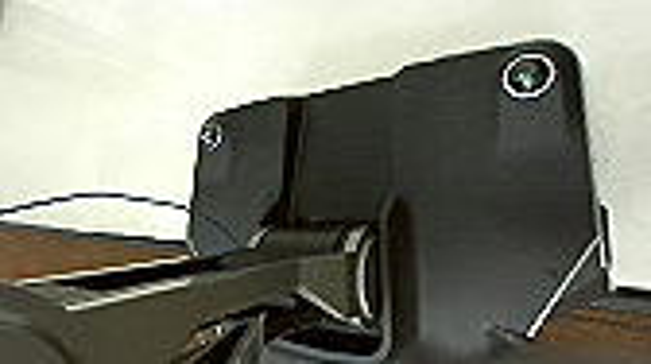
Tell me how far into the scene the point at column 490, row 121 sits, measured from the camera. Report lengths in centimetres. Tell me briefly. Answer: Depth: 43.7 cm.
How far is the point at column 521, row 125 from where the picture was taken in centimetres? Tell me briefly. Answer: The camera is 42.0 cm from the point at column 521, row 125.
Find the depth of the point at column 339, row 106. Report lengths in centimetres. Tell me briefly. Answer: It's 61.1 cm away.
Find the depth of the point at column 164, row 334. Report lengths in centimetres. Tell me briefly. Answer: Around 21.1 cm.
Of the point at column 25, row 319 and the point at column 466, row 253, which has the smaller depth? Tell me briefly. Answer: I'd say the point at column 25, row 319.
How far is the point at column 463, row 315 from where the picture was taken in centimetres? Tell me briefly. Answer: It's about 41.6 cm away.
